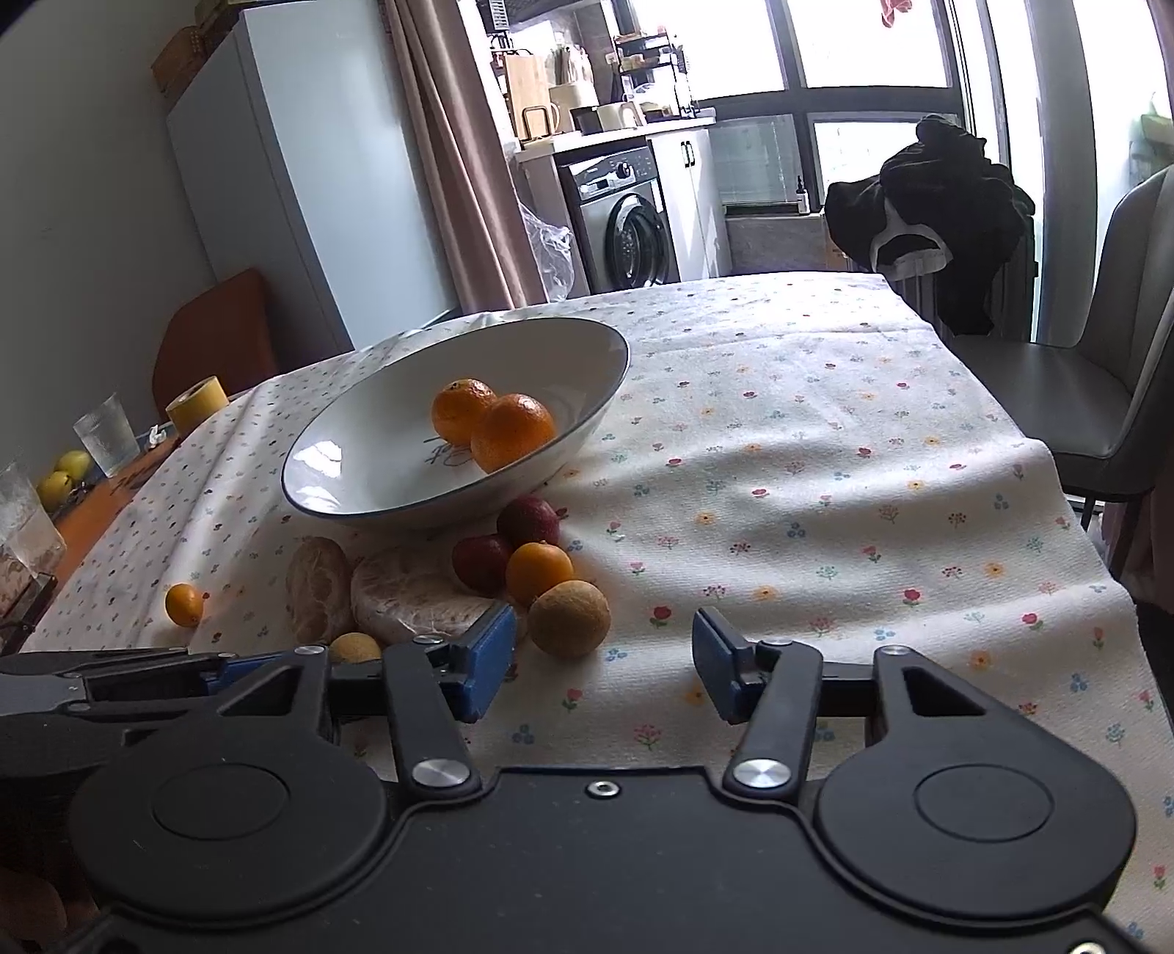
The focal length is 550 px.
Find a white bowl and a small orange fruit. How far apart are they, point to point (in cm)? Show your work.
White bowl: at (368, 461), depth ≈ 31.4 cm
Small orange fruit: at (467, 398), depth ≈ 29.0 cm
Gap across the image ≈ 7.6 cm
Depth gap = 31.4 − 29.0 = 2.4 cm
Distance = √(gap across the image² + depth gap²) = √(7.6² + 2.4²) = 8.0 cm
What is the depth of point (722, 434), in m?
0.267
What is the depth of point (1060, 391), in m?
0.696
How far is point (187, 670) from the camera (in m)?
0.142
